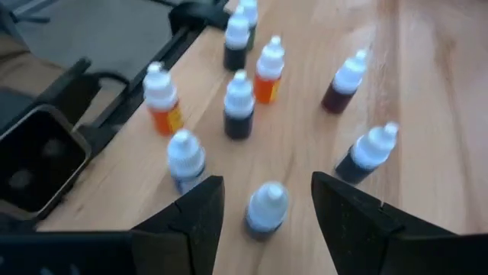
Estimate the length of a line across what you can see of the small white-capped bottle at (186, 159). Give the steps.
Real size ≈ 1.8 cm
Endpoints: (169, 167), (204, 151)
Size in the image = √((204 − 169)² + (167 − 151)²) = 38 px
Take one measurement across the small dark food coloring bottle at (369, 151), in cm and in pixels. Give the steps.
Real size ≈ 1.7 cm
Endpoints: (357, 139), (381, 163)
Size in the image = √((381 − 357)² + (163 − 139)²) = 34 px
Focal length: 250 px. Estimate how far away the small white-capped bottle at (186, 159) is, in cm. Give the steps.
Depth = focal length × real size / size in the image = 250 × 1.8 / 38 = 11.8 cm
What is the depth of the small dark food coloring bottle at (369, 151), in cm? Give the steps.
Depth = focal length × real size / size in the image = 250 × 1.7 / 34 = 12.5 cm
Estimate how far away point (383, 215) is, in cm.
6.7
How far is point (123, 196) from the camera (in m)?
0.137
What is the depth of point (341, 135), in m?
0.174
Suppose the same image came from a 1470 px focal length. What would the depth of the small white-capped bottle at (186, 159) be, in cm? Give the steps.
Depth = focal length × real size / size in the image = 1470 × 1.8 / 38 = 69.6 cm
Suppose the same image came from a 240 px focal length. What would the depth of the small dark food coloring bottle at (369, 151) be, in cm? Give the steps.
Depth = focal length × real size / size in the image = 240 × 1.7 / 34 = 12.0 cm
